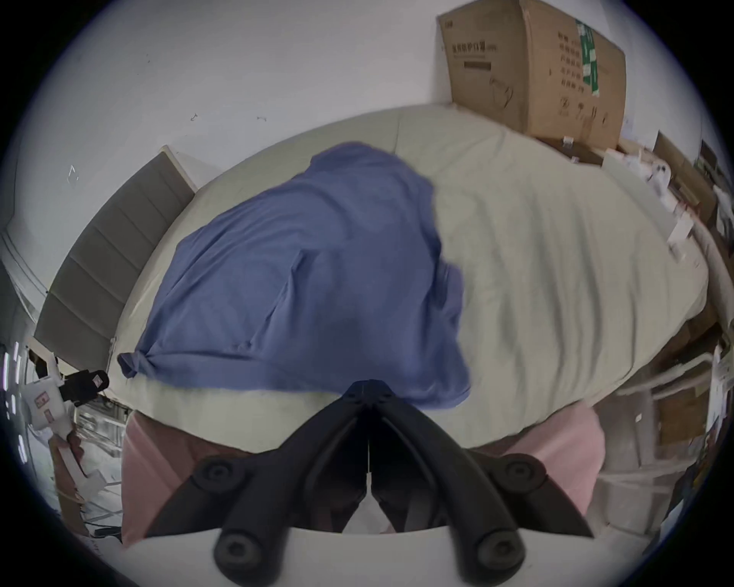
depth excess of the surface at (350, 148) over the surface at (361, 169) = 9.2 centimetres
the surface at (458, 315) camera depth = 19.3 centimetres
the surface at (521, 327)/the surface at (389, 267) closer to camera = the surface at (521, 327)
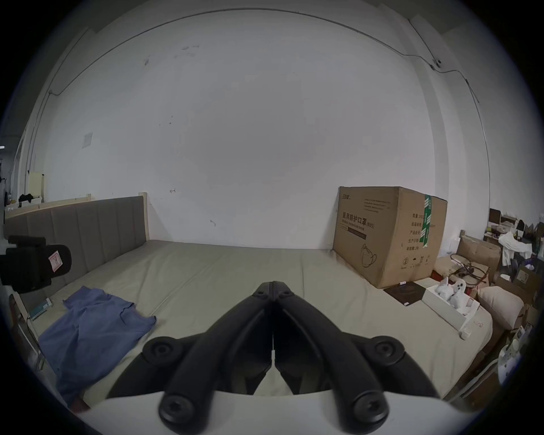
depth excess of the surface at (133, 176) over the surface at (374, 274) = 30.3 centimetres
the surface at (318, 233) camera depth = 118.7 centimetres
the surface at (194, 102)/the surface at (201, 282) closer to camera = the surface at (201, 282)
